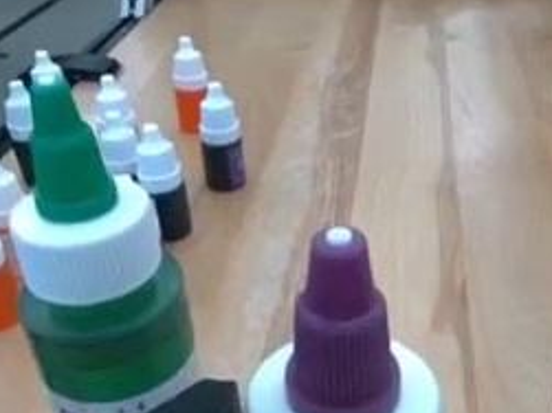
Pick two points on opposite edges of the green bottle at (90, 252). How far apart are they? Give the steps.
True size ≈ 2.7 cm
Edges: (23, 277), (158, 228)
Size in pixels = √((158 − 23)² + (277 − 228)²) = 144 px
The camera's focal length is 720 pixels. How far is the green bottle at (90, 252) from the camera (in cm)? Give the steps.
Distance from the camera = focal length × true size / size in pixels = 720 × 2.7 / 144 = 13.5 cm
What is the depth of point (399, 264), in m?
0.284
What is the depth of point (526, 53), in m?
0.469
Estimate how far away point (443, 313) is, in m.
0.259
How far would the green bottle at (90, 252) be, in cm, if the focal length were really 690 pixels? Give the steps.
Distance from the camera = focal length × true size / size in pixels = 690 × 2.7 / 144 = 12.9 cm
